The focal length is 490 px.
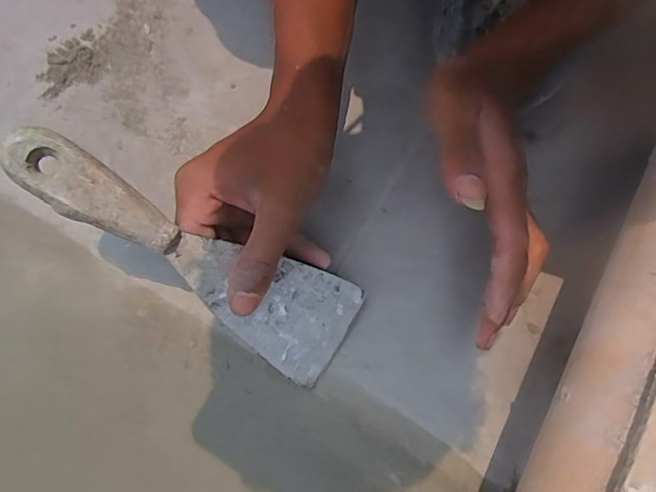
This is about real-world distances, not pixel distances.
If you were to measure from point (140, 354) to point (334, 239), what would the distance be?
0.483 feet

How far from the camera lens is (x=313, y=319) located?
304mm

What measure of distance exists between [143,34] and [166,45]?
0.91 inches

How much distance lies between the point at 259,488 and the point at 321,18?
0.281m

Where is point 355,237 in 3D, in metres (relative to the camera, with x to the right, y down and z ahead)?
(0.019, -0.006, 0.341)

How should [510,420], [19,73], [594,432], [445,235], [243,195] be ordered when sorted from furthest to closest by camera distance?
[19,73], [445,235], [510,420], [243,195], [594,432]

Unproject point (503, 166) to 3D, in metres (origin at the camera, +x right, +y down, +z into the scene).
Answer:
(0.095, -0.043, 0.263)

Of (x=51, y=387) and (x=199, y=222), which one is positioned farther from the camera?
(x=51, y=387)

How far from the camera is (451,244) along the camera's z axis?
1.118 feet

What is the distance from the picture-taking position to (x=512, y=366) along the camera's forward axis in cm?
31.0

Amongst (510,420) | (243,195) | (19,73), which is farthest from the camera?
(19,73)

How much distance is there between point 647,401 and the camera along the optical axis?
205 millimetres

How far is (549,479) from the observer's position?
214 millimetres

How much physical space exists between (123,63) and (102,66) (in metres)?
0.016

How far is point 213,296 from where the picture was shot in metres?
0.281

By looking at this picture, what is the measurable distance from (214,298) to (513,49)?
0.239 m

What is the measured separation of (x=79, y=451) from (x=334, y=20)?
0.304 metres

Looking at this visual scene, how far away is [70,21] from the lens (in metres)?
0.413

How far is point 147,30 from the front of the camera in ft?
1.326

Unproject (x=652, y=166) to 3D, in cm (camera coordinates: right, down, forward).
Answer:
(18.4, -4.5, 27.5)

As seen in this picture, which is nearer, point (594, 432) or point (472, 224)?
point (594, 432)

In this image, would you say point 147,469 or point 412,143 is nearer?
point 147,469

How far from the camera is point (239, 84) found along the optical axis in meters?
0.389
